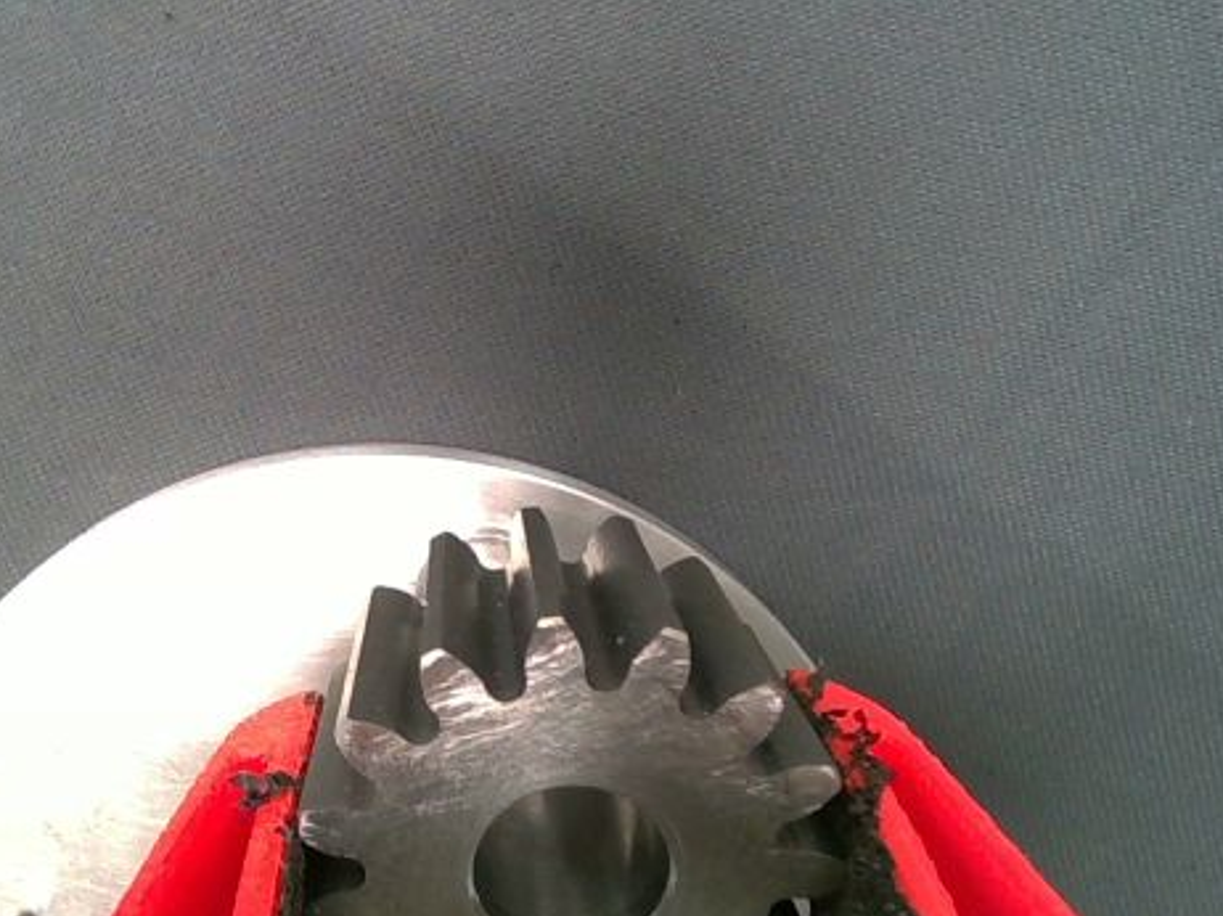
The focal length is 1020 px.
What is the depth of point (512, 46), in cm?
12.0
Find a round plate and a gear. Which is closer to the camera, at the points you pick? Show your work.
Round plate: pixel (213, 602), depth ~ 12.7 cm
Gear: pixel (594, 774), depth ~ 7.3 cm
Compare the depths: 7.3 < 12.7
Answer: gear
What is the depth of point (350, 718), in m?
0.072
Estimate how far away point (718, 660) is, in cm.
7.7
